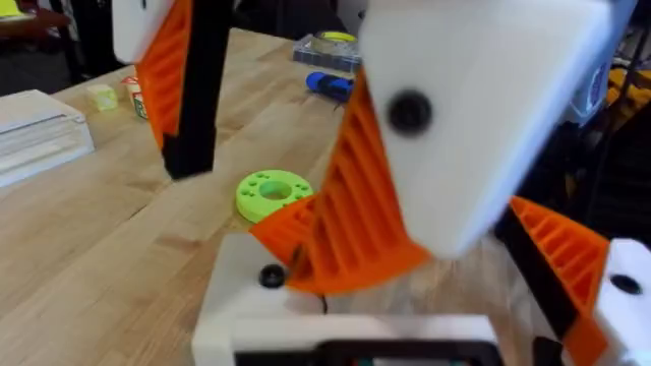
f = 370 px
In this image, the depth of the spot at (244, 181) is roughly 436 mm.
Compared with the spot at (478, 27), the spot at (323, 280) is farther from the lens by 52 mm.
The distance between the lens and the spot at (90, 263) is 340 mm.
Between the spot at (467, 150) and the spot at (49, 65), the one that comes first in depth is the spot at (467, 150).
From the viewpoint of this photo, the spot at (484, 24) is 72 mm away.
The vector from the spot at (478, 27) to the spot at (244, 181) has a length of 384 mm.
